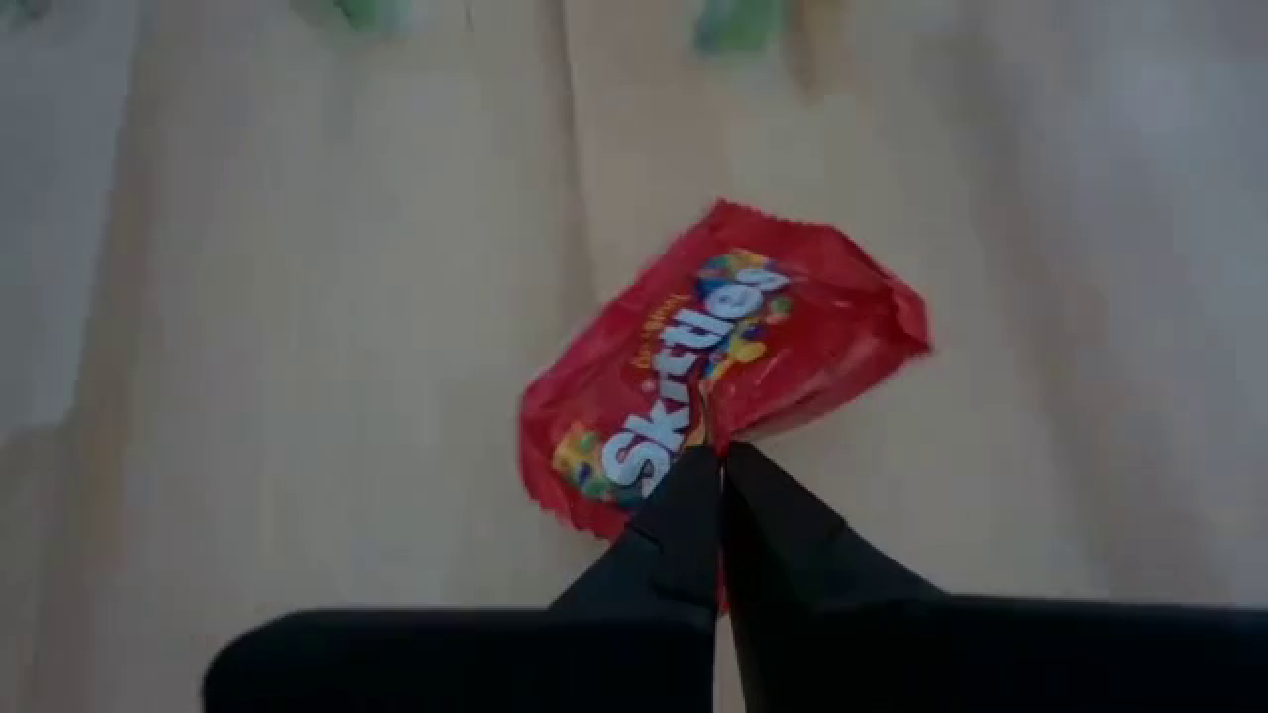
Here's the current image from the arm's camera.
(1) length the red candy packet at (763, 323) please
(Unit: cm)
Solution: 7.8 cm.
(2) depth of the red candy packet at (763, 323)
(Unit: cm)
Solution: 11.9 cm.
